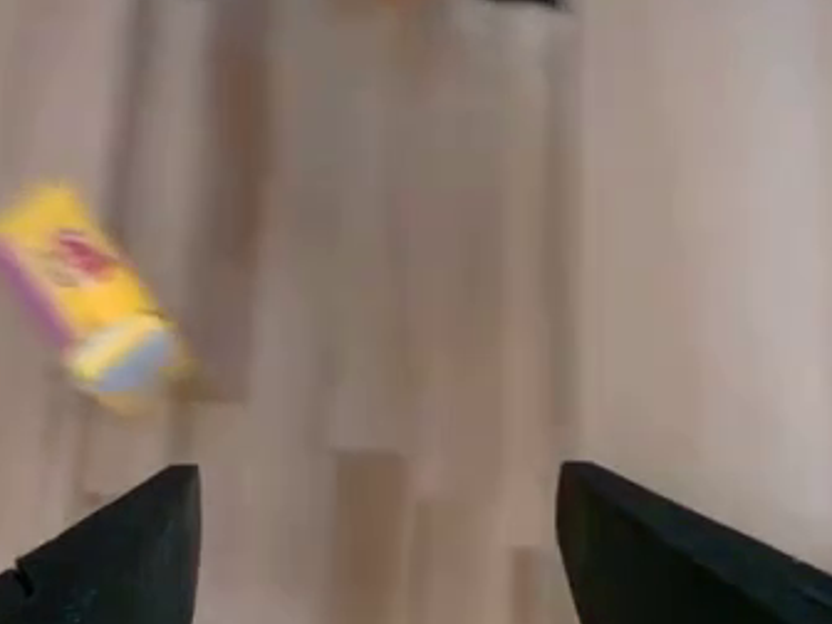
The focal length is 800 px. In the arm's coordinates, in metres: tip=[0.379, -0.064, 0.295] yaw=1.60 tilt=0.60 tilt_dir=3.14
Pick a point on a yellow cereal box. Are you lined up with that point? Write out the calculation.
Yellow cereal box: pixel (63, 266)
Going straight down, the gripper lands at: (320, 539)
Offset right in the image ≈ -0.099 m
Offset up in the image ≈ 0.095 m
Image right, in the arm's axes = (cos(yaw), sin(yaw)) = (cos(1.60), sin(1.60)) = (-0.029, 1.000)
Image up, in the arm's axes = (-sin(yaw), cos(yaw)) = (-1.000, -0.029)
Move = offset right * image right + offset up * image up = -0.099 * (-0.029, 1.000) + 0.095 * (-1.000, -0.029) = (-0.092, -0.102) m
Target = tip + move = (0.379, -0.064) + (-0.092, -0.102) = (0.287, -0.166) m
Distance to move = sqrt((-0.092)^2 + (-0.102)^2) = 0.137 m
Lined up (within 0.02 m)? 0.137 >= 0.02, so no
